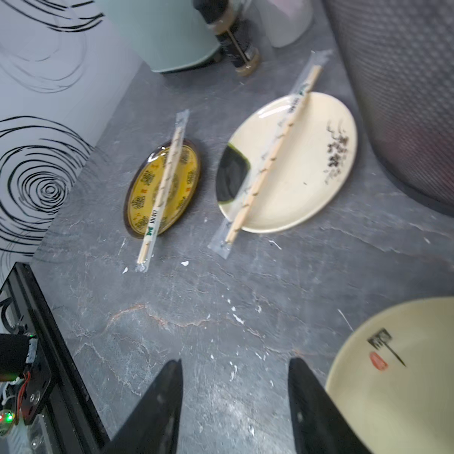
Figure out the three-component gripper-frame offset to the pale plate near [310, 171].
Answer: Right by 72 mm, up by 22 mm, forward by 182 mm.
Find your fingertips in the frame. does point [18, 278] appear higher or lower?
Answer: Higher.
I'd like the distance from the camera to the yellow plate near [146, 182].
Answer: 409 mm.
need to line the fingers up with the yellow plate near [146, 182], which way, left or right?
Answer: Left.
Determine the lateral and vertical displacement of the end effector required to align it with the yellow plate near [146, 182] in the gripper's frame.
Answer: Left by 144 mm, down by 36 mm.
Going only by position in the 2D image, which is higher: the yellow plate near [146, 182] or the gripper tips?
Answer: The yellow plate near [146, 182].
